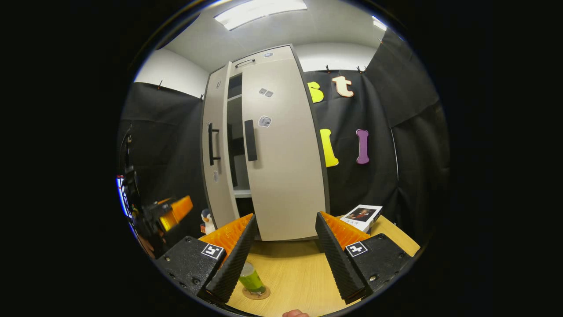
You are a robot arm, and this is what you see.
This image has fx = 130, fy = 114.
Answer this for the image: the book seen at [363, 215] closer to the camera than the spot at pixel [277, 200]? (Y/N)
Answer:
N
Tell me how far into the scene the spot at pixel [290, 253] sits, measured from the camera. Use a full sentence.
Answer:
In camera coordinates, the spot at pixel [290, 253] has a depth of 446 millimeters.
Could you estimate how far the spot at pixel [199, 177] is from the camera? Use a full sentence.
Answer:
From where the picture was taken, the spot at pixel [199, 177] is about 769 millimeters away.
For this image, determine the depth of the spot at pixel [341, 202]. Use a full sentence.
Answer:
The distance between the lens and the spot at pixel [341, 202] is 874 millimeters.
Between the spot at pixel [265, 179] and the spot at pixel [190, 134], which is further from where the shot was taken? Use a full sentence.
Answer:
Seen from the camera, of the spot at pixel [190, 134] and the spot at pixel [265, 179] the further one is the spot at pixel [190, 134].
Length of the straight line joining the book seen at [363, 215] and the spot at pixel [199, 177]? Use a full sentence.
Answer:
The 3D distance between the book seen at [363, 215] and the spot at pixel [199, 177] comes to 967 millimeters.
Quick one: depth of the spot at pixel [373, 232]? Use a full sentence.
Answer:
As far as I can tell, the spot at pixel [373, 232] is 399 millimeters from the camera.
